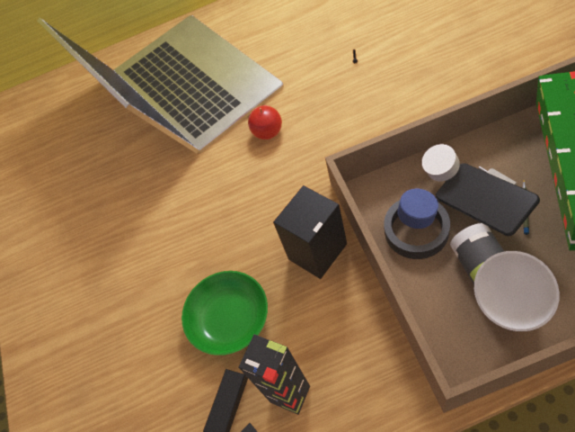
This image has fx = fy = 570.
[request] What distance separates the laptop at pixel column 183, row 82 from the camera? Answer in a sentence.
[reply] In this image, the depth of the laptop at pixel column 183, row 82 is roughly 44.7 in.
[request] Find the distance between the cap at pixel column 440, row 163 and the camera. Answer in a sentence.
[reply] The distance between the lens and the cap at pixel column 440, row 163 is 34.4 in.
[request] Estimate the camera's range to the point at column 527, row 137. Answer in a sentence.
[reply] The distance between the lens and the point at column 527, row 137 is 36.8 in.
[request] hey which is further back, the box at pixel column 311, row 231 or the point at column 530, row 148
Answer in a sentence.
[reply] Between the box at pixel column 311, row 231 and the point at column 530, row 148, the object deeper in the scene is the point at column 530, row 148.
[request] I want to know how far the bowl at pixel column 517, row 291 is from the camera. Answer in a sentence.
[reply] From the lens, the bowl at pixel column 517, row 291 is about 29.2 in away.
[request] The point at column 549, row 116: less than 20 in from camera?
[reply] No.
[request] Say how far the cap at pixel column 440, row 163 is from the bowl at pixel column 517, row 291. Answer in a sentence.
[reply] Going straight from the cap at pixel column 440, row 163 to the bowl at pixel column 517, row 291 covers 9.0 in.
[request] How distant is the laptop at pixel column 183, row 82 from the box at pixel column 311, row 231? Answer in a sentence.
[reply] distance from the box at pixel column 311, row 231 to the laptop at pixel column 183, row 82 is roughly 20.1 in
